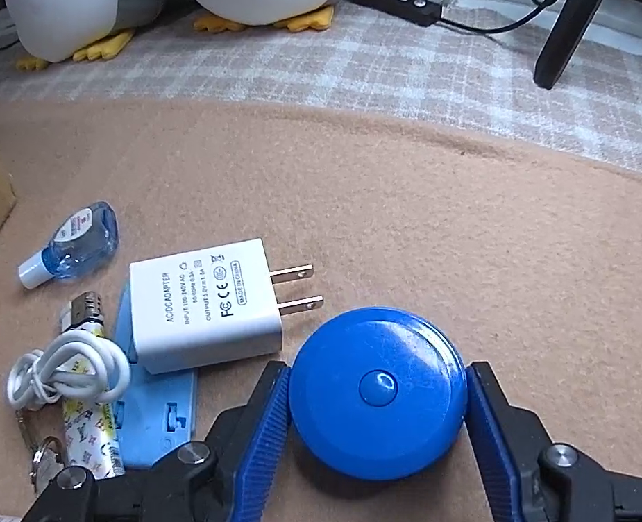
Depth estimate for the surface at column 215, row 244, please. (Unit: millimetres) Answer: The depth is 172 millimetres.
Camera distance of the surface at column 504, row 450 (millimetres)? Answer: I'd estimate 73 millimetres.
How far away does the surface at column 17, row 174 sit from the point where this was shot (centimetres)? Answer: That's 22.2 centimetres.
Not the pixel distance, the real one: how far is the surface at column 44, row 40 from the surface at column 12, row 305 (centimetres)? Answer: That's roughly 24.1 centimetres.
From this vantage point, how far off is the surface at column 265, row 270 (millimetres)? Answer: The depth is 136 millimetres.
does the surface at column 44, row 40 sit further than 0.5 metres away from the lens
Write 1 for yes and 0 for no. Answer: 0
